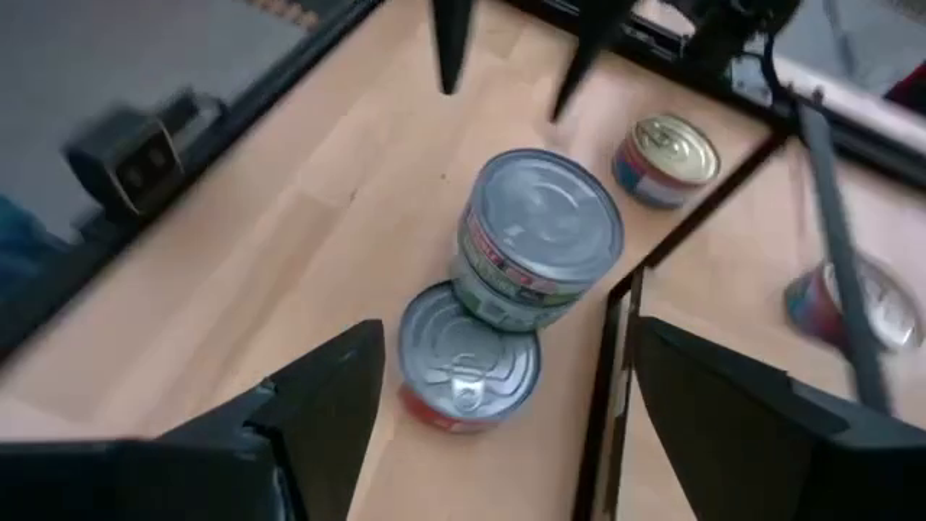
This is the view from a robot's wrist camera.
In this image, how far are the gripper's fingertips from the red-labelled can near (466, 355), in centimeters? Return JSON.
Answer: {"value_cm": 16.1}
